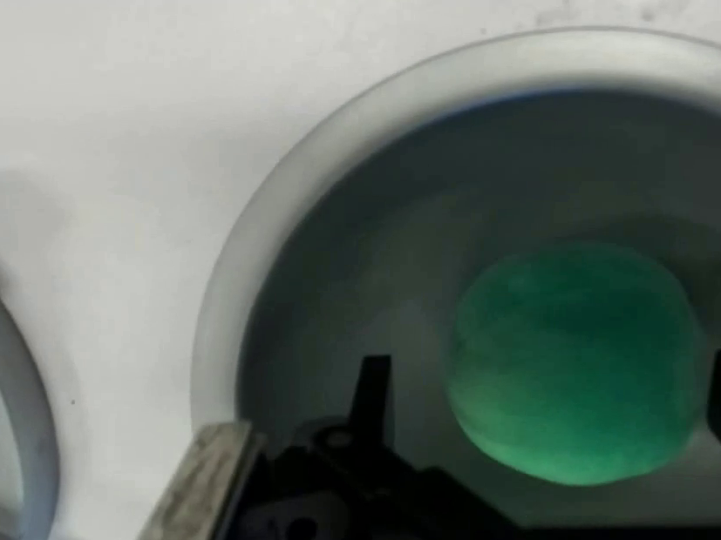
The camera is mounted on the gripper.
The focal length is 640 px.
Measured from the camera, the green plush toy is 0.132 metres away.
The span of the green plush toy from edge to edge is 0.057 metres.
The sink has a depth from the camera of 0.129 metres.
